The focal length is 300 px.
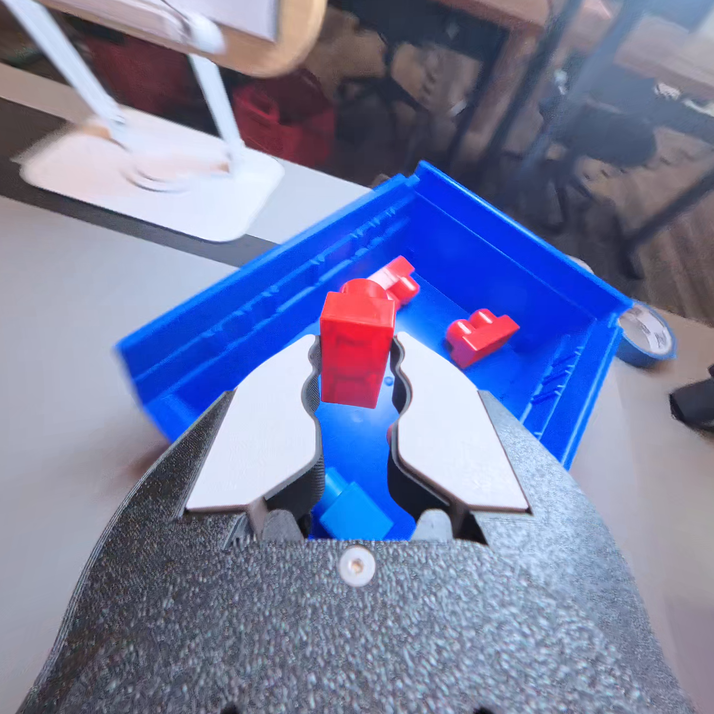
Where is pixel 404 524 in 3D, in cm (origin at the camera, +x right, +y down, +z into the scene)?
(3.6, 12.6, 22.5)

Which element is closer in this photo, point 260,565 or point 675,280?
point 260,565

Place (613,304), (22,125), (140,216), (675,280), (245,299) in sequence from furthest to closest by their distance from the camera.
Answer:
(675,280) → (22,125) → (140,216) → (613,304) → (245,299)

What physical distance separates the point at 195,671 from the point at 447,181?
31.7 cm

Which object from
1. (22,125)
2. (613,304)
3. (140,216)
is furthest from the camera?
(22,125)

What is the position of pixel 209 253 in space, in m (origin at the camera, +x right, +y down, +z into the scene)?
(-0.151, -0.107, 0.308)

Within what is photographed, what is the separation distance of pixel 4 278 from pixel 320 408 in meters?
0.292

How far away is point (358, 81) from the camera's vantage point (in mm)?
1842

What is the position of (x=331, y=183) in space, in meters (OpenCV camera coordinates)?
(-0.034, -0.229, 0.396)

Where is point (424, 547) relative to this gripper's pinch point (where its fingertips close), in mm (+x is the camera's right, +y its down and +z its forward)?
(12, 42, -92)

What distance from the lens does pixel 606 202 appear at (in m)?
1.997

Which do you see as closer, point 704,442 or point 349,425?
point 349,425

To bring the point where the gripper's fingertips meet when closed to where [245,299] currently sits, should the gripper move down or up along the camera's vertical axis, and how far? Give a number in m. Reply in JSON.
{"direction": "up", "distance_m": 0.029}

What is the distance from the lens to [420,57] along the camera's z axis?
2.517m

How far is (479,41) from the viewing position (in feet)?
3.450

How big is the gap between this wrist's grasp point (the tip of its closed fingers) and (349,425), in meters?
0.125

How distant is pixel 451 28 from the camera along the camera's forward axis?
40.65 inches

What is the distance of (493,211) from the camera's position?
10.19 inches

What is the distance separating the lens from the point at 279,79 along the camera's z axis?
1397mm

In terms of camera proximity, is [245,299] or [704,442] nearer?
[245,299]

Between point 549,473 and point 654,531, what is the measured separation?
36.2 centimetres

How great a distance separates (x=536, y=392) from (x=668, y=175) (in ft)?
11.441

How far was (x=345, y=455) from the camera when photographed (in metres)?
0.240

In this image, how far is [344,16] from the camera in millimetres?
2648

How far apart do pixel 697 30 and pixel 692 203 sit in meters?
0.720

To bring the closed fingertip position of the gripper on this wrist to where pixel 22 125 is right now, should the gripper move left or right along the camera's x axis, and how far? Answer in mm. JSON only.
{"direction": "left", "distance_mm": 379}

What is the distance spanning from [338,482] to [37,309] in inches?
11.21
